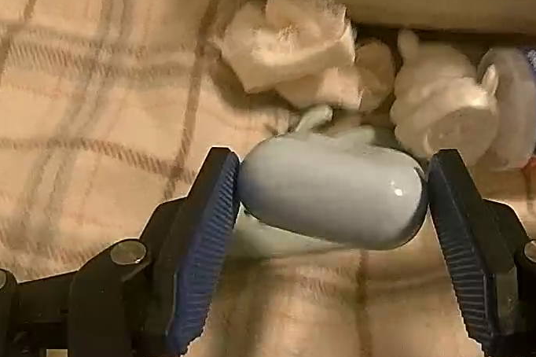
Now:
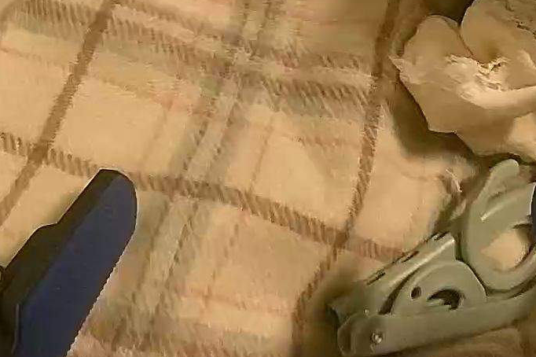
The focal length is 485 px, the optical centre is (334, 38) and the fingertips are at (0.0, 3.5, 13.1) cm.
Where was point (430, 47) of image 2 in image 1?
[241, 27]
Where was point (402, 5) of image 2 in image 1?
out of view
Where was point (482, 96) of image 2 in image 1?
[272, 57]
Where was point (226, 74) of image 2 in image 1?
[94, 69]
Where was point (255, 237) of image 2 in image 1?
[110, 172]
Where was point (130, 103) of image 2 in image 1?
[29, 98]
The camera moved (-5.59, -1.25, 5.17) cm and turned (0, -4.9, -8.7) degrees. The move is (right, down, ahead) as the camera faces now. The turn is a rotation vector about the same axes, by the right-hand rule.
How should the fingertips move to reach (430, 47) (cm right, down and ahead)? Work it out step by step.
In image 1: (241, 27)
Lens distortion: small
Corrected for the turn = (241, 27) rotated by (0, 4.9, 8.7) degrees = (286, 16)
Parallax in x = 286 - 430 = -144 px
Pixels from centre = 286 - 334 = -48 px
Depth = (focal length * move right - pixels from centre * move ahead) / parallax = (485 * (-5.59) - (-48) * 5.17) / (-144) = (-2711.15 - (-248.16)) / (-144) = -2462.99 / (-144) = 17.1 cm
Right of the camera = (x - centre x) * depth / focal length = (430 - 334) * 17.1 / 485 = 3.4 cm
Down from the camera = (y - centre y) * depth / focal length = (47 - 38) * 17.1 / 485 = 0.3 cm
From the fingertips = (right, down, depth) - fingertips = (3.4, 0.3, 17.1) - (0.0, 3.5, 13.1) = (3.4, -3.2, 4.0) cm
Between the fingers? no
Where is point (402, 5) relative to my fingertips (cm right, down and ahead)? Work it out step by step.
In image 1: out of view, so can't triangulate
Estimated depth ≈ 18.0 cm
Right of the camera = (x - centre x) * depth / focal length = (402 - 334) * 18.0 / 485 = 2.5 cm
Down from the camera = (y - centre y) * depth / focal length = (5 - 38) * 18.0 / 485 = -1.2 cm
From the fingertips = (right, down, depth) - fingertips = (2.5, -1.2, 18.0) - (0.0, 3.5, 13.1) = (2.5, -4.7, 4.9) cm
Between the fingers? no
